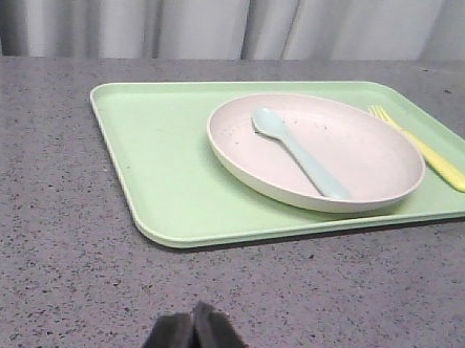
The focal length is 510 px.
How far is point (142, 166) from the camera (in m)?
0.454
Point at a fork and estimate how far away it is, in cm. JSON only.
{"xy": [452, 175], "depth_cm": 49.3}
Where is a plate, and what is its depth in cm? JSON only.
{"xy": [373, 159], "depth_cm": 50.2}
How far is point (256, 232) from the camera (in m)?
0.379
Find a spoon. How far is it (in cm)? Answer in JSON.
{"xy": [268, 123], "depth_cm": 52.1}
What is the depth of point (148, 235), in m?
0.366
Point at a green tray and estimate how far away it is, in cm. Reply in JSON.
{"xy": [186, 203], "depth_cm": 41.7}
